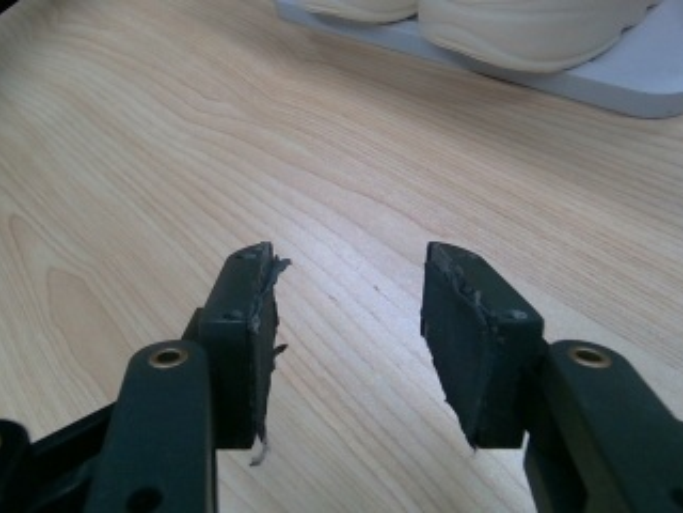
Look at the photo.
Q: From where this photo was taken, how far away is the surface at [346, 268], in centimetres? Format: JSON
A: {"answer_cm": 18.8}
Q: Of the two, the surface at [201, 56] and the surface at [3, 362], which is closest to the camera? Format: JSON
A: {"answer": "surface at [3, 362]"}
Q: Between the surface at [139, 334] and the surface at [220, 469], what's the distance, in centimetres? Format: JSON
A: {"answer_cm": 7.0}
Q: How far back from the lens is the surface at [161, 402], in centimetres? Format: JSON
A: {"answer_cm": 6.0}
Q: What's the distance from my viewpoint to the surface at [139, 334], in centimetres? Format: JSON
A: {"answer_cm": 19.5}
